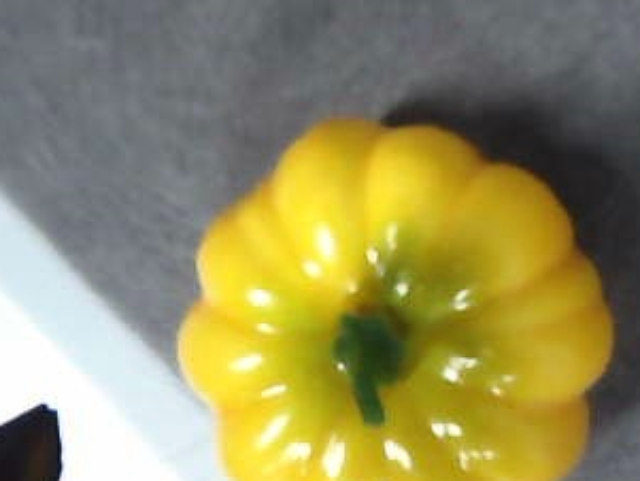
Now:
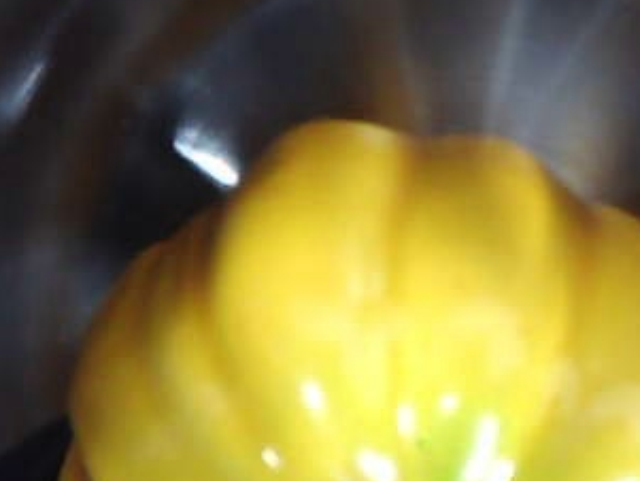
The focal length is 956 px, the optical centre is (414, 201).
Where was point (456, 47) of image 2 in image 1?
out of view
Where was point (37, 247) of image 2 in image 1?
out of view
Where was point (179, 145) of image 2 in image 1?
out of view
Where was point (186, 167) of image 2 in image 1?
out of view
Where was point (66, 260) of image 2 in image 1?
out of view
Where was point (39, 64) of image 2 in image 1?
out of view
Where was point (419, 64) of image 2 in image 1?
out of view
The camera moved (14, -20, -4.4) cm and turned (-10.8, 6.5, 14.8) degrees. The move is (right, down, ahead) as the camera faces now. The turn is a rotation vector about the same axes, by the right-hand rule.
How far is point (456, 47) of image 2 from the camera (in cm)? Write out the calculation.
Match in image 1: out of view, so can't triangulate
Depth ~ 15.0 cm
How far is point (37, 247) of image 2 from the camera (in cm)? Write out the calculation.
Match in image 1: out of view, so can't triangulate
Depth ~ 15.8 cm
